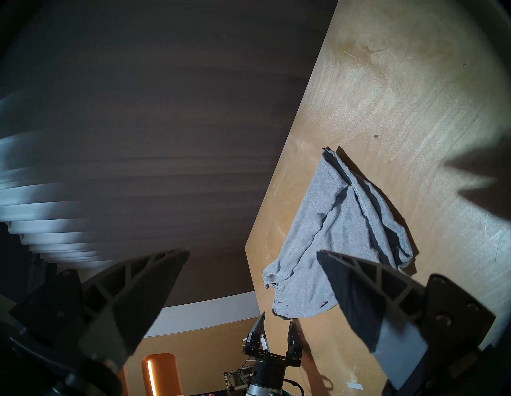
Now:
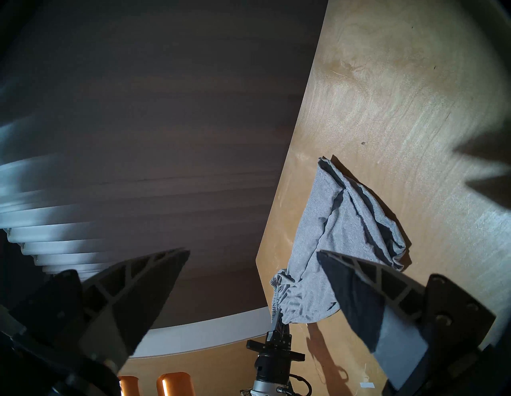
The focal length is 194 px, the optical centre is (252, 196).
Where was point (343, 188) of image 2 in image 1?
[348, 185]
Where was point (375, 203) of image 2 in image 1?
[383, 205]
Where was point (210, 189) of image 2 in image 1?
[201, 172]
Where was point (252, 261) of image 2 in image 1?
[241, 247]
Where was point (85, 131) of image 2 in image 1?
[72, 105]
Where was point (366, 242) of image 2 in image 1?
[371, 247]
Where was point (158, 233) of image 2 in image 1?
[146, 214]
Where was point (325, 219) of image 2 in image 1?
[324, 215]
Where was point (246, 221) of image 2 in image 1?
[237, 206]
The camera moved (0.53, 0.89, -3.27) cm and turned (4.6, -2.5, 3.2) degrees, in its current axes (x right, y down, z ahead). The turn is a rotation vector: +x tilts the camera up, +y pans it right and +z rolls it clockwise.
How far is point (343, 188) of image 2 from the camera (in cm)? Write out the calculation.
Same point in image 1: (348, 185)
Lens distortion: small
Without the rotation = (348, 185) rotated by (-4.6, 2.5, -3.2) degrees = (358, 195)
Shift in x = 358 − 343 = 15 px
Pixels from centre = 358 − 252 = 106 px
Depth = (focal length × move right − pixels from centre × move ahead) / shift = (194 × 0.53 − 106 × (-3.27)) / 15 = (102.82 − (-346.62)) / 15 = 449.44 / 15 = 30.0 cm
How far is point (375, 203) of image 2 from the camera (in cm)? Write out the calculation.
Same point in image 1: (383, 205)
Lens distortion: too large to triangulate
Depth by eye ≈ 24.2 cm
